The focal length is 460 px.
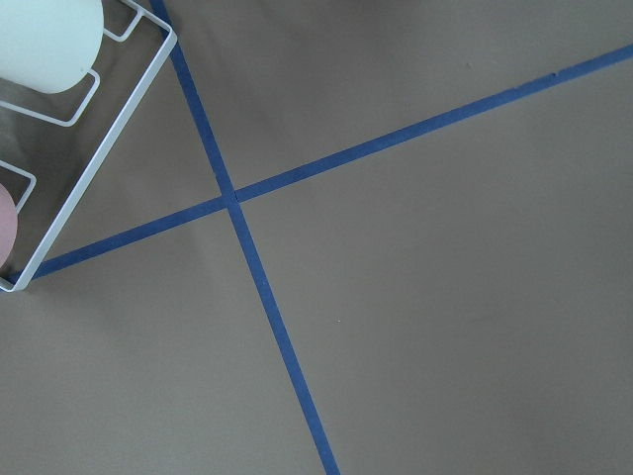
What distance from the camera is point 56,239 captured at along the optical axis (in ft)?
1.14

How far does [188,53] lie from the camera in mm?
348

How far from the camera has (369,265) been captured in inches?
13.83

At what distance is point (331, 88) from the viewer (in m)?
0.35

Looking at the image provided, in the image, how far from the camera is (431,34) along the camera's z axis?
1.148 feet

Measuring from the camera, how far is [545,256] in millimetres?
353

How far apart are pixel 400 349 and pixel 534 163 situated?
0.577ft

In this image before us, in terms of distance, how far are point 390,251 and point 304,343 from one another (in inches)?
3.78

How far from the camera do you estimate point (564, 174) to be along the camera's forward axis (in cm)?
35.3

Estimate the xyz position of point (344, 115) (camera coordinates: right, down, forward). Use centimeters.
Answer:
(2.1, -9.5, 35.0)

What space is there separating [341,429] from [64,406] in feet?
0.69

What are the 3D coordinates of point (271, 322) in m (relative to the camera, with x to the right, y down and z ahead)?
(-0.035, 0.063, 0.352)

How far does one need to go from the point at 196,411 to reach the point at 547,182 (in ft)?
1.05

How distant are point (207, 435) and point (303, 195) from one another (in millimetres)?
197

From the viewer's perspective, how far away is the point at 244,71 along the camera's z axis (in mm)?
348

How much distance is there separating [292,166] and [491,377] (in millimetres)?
222

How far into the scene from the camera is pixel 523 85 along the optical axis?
1.154ft

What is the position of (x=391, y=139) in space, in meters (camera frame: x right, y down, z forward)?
(0.057, -0.077, 0.351)
